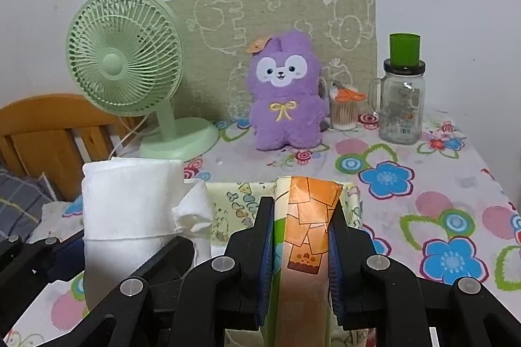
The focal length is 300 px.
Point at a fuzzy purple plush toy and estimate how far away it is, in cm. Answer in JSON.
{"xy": [286, 99], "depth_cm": 50.6}
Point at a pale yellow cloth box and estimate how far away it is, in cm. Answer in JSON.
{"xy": [233, 206], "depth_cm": 28.7}
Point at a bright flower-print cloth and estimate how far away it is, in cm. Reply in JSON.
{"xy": [446, 186], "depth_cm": 39.1}
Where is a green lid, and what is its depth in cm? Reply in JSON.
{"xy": [405, 51], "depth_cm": 44.1}
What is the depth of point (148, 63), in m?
0.393
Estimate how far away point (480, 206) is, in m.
0.342
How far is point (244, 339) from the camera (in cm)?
14.6
